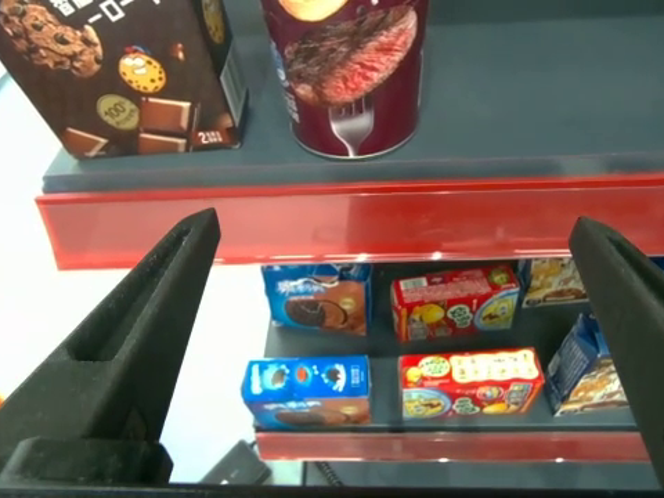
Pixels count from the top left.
How far does the orange box at (486, 382) extend at its longest? Answer in a sentence.

I'd guess 14.8 cm.

In three-dimensional space, how far apart are the brown cookie box at (123, 67) and the maroon can at (347, 42)? Tell me briefly.

About 9.6 cm, straight-line.

